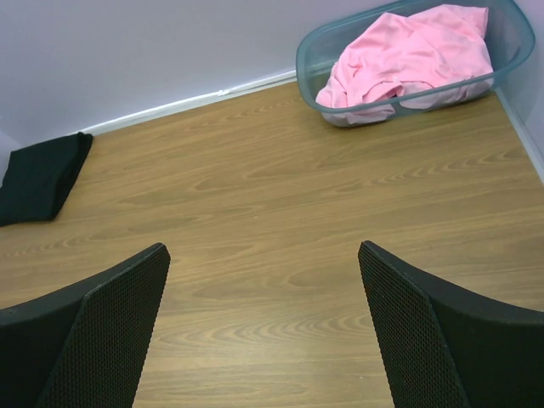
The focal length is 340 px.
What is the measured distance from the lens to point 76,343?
0.082 m

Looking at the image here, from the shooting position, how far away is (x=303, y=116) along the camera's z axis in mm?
649

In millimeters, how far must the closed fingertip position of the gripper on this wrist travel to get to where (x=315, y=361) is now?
343

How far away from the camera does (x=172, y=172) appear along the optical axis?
68.3cm

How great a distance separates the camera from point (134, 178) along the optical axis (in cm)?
70.9

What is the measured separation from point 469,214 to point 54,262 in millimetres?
739

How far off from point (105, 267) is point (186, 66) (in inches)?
17.71

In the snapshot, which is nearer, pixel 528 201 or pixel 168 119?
pixel 528 201

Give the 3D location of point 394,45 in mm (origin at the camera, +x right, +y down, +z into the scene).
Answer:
(219, -292, 604)

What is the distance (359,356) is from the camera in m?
0.421

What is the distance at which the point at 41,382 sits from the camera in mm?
70

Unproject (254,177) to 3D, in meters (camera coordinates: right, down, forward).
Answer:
(-0.035, -0.053, 0.613)

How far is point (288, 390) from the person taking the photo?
0.426 m

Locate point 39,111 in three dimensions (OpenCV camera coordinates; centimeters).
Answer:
(-58.4, -23.6, 82.9)

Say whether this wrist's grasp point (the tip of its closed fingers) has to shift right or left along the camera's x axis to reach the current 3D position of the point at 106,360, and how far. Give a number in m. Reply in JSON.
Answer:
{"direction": "left", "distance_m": 0.043}

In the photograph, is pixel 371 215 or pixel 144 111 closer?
pixel 371 215

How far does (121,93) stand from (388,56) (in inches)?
23.54

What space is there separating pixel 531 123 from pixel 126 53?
754mm

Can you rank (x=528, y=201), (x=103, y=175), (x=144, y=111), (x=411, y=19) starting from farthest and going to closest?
(x=144, y=111), (x=103, y=175), (x=411, y=19), (x=528, y=201)

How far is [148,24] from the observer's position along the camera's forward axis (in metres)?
0.652

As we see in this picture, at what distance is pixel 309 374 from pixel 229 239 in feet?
0.796

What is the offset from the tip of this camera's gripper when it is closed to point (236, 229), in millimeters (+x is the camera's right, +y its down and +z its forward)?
(-57, 20, 420)

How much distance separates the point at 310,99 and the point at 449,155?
0.238 m

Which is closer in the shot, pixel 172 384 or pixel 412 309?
pixel 412 309

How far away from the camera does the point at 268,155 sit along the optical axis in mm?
627

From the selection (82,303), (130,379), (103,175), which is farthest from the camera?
(103,175)

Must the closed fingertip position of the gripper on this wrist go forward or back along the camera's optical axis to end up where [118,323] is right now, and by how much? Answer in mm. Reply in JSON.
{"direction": "back", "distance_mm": 46}
